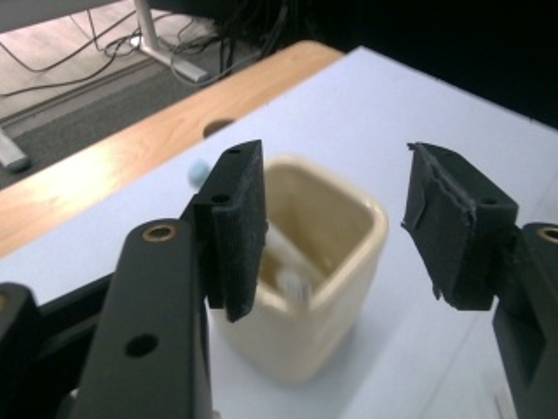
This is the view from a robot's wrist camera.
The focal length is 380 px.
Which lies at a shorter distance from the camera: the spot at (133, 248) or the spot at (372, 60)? spot at (133, 248)
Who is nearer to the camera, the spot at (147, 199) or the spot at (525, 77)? spot at (147, 199)
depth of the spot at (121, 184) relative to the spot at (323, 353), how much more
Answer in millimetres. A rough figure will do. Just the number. 163
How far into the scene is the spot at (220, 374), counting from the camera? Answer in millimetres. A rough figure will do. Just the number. 244
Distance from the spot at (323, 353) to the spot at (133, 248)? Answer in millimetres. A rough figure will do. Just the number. 175
